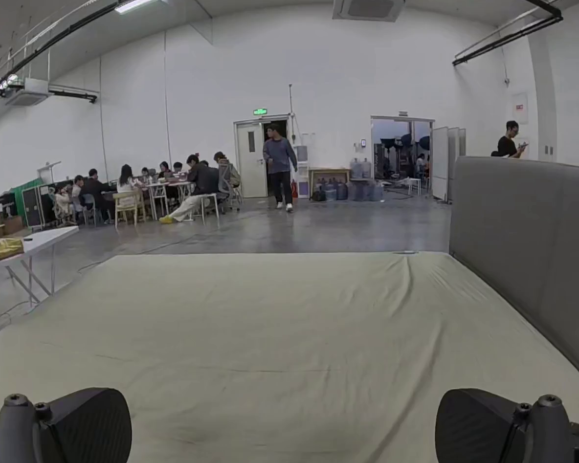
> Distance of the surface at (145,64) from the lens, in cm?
649.2 cm
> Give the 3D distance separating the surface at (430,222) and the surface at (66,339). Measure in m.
4.931 m
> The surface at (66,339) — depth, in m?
0.685 m
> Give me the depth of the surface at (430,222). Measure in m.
4.415 m
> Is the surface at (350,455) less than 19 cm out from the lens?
no
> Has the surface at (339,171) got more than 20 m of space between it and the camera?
no
